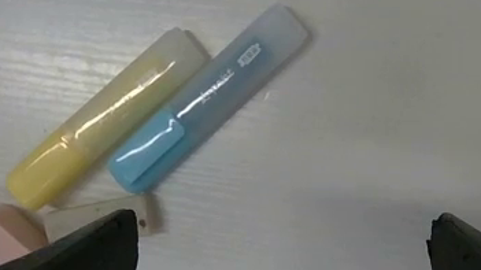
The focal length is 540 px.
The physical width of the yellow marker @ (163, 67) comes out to 1.0 inches.
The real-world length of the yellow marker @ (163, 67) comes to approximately 4.6 inches.
